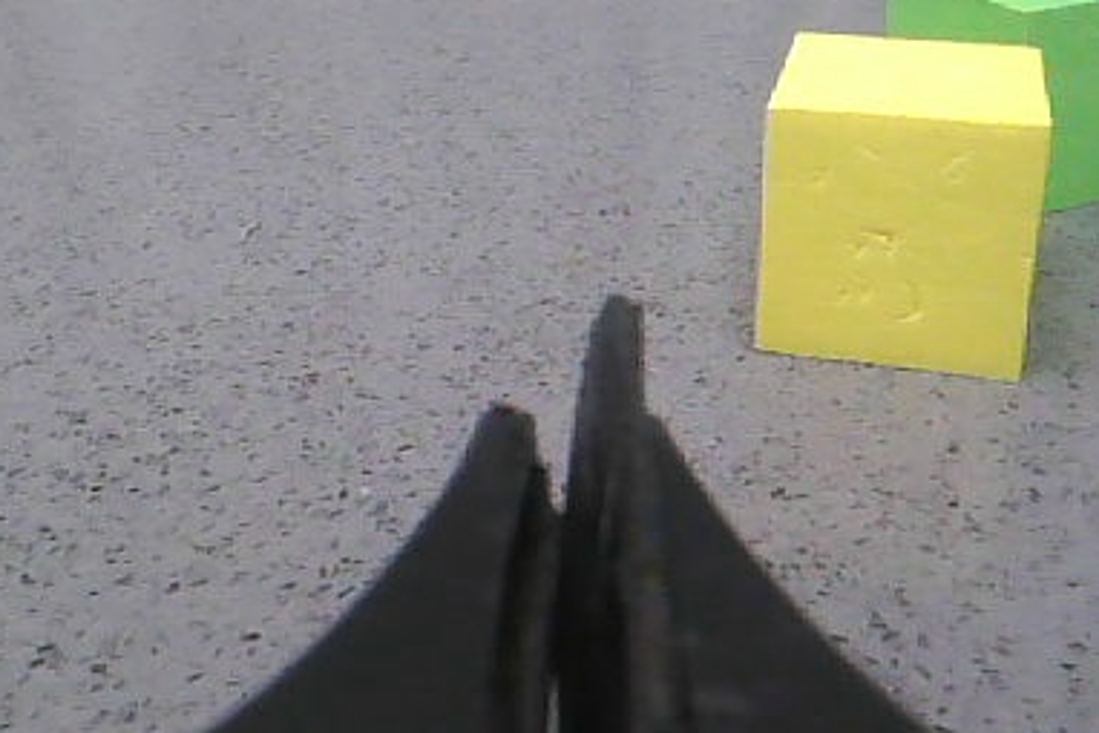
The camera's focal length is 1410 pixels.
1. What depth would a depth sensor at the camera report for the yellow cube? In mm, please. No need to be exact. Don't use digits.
three hundred six millimetres
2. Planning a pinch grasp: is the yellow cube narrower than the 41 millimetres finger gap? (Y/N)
N
